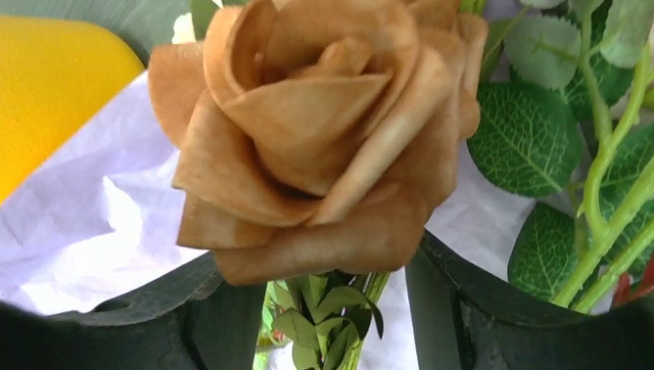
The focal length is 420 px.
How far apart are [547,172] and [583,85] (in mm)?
25

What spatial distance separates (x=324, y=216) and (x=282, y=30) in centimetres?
3.3

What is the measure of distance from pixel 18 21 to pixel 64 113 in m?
0.059

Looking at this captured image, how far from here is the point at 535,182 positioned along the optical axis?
12.2 centimetres

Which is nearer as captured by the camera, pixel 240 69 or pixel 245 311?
pixel 240 69

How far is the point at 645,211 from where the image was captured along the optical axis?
11.5cm

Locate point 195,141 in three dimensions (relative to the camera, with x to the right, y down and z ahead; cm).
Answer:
(-2.2, -0.7, 7.2)

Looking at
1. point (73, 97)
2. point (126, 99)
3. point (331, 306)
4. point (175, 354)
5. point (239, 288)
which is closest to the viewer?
point (175, 354)

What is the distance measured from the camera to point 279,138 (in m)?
0.071

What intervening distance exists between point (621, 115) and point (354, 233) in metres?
0.078

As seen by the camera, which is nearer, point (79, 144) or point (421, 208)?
point (421, 208)

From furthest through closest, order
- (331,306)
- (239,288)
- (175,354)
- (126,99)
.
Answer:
(126,99) → (331,306) → (239,288) → (175,354)

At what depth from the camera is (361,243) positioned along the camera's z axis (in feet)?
0.254

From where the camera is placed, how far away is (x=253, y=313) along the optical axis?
0.398 feet

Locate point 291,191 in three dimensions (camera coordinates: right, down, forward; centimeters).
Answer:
(-0.6, 0.1, 7.6)

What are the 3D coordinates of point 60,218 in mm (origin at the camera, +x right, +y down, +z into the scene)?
(-134, 17, 217)

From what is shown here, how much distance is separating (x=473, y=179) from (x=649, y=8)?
0.083 m

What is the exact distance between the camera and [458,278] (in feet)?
0.304

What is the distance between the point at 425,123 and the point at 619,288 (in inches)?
4.12

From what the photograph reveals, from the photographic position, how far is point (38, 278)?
0.930 feet

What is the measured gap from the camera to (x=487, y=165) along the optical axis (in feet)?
0.430

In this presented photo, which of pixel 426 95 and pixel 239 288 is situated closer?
pixel 426 95

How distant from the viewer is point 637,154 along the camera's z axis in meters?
0.106
